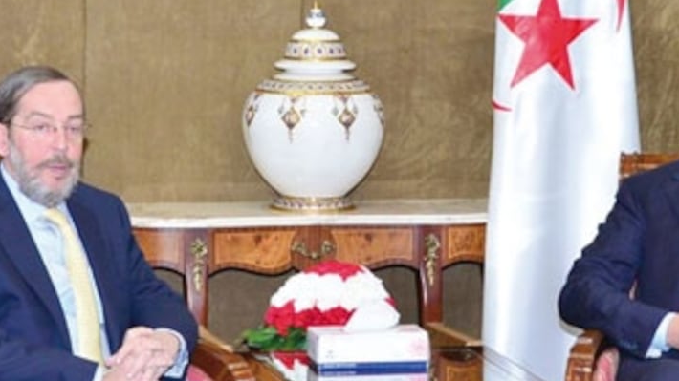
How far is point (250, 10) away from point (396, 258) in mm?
838

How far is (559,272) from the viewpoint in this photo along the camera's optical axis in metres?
5.81

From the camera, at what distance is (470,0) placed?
20.2ft

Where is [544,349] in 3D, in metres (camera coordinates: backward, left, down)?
(-5.82, -0.56, 0.44)

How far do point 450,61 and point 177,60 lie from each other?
81cm

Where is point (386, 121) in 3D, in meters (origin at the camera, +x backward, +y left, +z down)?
(-6.15, -0.14, -0.20)

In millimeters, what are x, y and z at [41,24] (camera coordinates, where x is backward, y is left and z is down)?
(-5801, 806, -450)

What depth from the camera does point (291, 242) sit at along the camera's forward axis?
5644 millimetres

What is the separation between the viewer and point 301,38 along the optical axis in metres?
5.69

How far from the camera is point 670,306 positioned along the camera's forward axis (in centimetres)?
492

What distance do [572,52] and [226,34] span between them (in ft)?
3.17

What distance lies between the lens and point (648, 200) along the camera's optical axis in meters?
5.02

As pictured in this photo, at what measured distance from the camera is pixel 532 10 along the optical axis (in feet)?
19.0

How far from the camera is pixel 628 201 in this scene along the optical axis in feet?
16.6

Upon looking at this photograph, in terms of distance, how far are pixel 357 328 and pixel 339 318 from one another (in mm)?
128

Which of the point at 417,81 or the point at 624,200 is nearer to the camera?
the point at 624,200

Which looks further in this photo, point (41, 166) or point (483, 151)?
point (483, 151)

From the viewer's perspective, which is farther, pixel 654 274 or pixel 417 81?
pixel 417 81

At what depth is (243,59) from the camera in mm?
5992

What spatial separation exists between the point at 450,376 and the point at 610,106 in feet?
4.34

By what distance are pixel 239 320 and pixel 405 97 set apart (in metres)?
0.80
